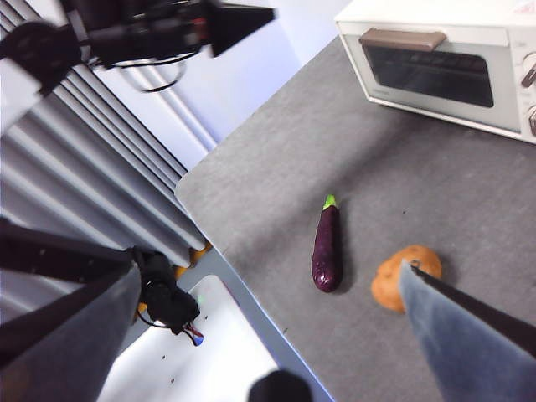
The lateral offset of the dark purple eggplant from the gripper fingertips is 8 centimeters to the right.
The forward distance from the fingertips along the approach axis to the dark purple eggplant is 35 centimeters.
